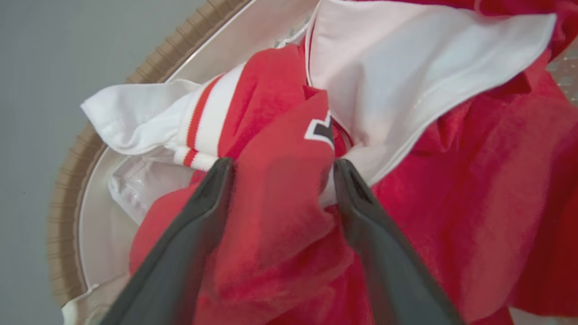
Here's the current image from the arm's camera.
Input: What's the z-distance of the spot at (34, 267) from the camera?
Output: ~283 millimeters
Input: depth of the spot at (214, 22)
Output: ~153 millimeters
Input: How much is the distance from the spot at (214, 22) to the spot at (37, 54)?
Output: ~318 millimeters
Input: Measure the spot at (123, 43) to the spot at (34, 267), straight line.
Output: ~276 millimeters
